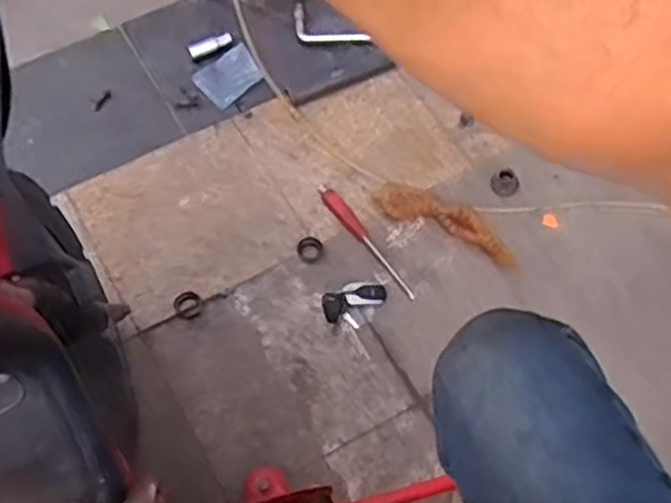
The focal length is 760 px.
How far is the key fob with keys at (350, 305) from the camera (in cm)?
112.6
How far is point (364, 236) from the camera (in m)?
1.159
